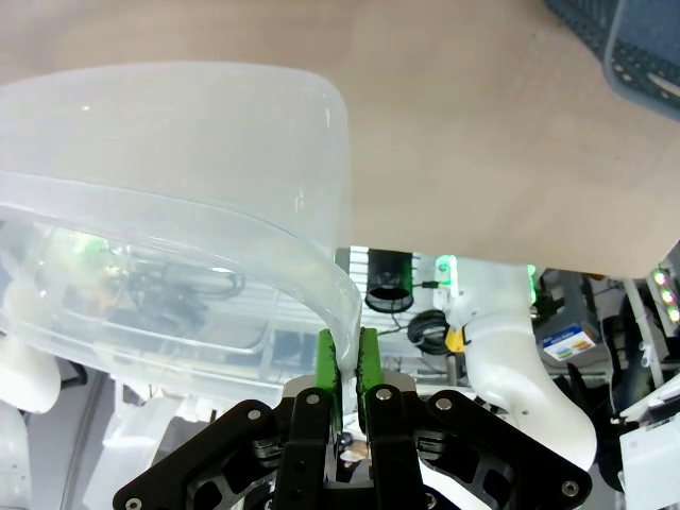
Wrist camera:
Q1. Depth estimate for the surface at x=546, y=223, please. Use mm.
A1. Approximately 388 millimetres.

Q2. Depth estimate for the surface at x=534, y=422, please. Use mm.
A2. Approximately 416 millimetres.

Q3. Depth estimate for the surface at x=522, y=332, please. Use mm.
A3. Approximately 498 millimetres.

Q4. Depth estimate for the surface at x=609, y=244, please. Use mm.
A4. Approximately 400 millimetres.

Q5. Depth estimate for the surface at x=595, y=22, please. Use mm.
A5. Approximately 165 millimetres.

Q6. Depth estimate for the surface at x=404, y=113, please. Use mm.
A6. Approximately 308 millimetres.

